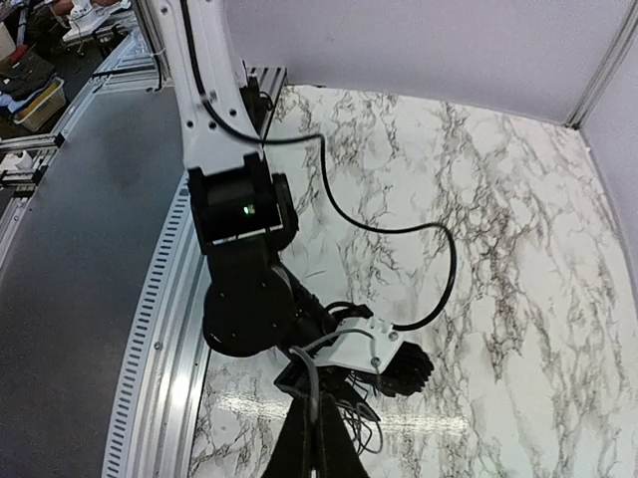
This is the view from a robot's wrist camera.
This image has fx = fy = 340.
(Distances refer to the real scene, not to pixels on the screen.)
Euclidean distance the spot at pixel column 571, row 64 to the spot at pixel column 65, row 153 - 1.161 m
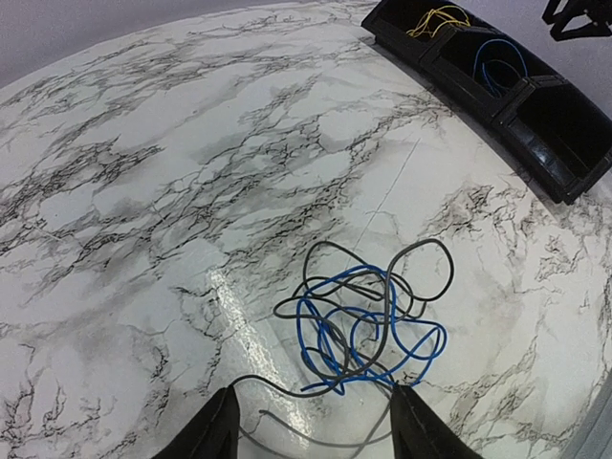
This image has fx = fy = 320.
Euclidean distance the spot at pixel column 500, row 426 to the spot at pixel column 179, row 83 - 0.428 m
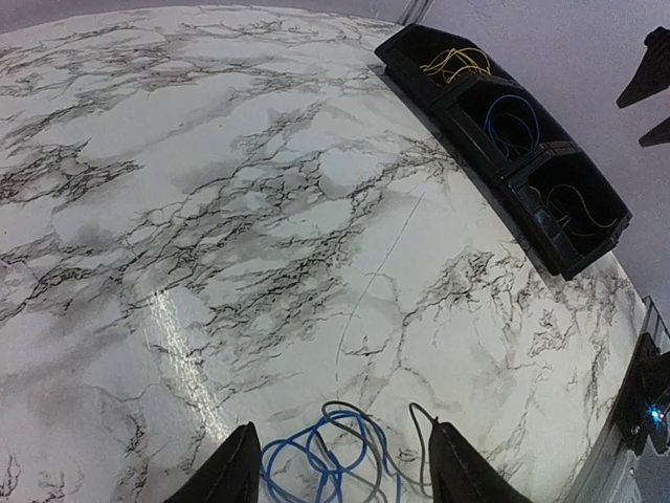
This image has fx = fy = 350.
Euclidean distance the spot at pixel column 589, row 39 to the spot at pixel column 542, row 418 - 0.571 m
